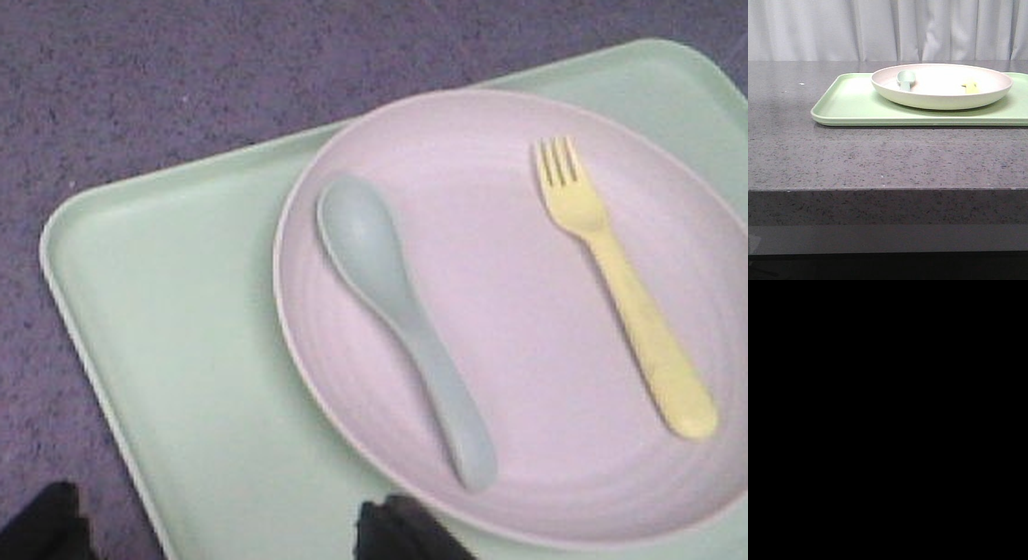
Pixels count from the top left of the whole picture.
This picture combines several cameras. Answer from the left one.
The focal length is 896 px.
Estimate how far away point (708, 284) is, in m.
0.414
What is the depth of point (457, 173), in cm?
43.7
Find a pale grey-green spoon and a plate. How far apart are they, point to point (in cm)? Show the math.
Pale grey-green spoon: pixel (409, 323), depth ~ 37.5 cm
Plate: pixel (538, 314), depth ~ 40.4 cm
Difference in the image plane ~ 6.3 cm
Depth difference = 40.4 - 37.5 = 2.9 cm
Total distance = sqrt(difference in the image plane**2 + depth difference**2) = sqrt(6.3**2 + 2.9**2) = 6.9 cm
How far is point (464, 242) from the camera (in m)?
0.418
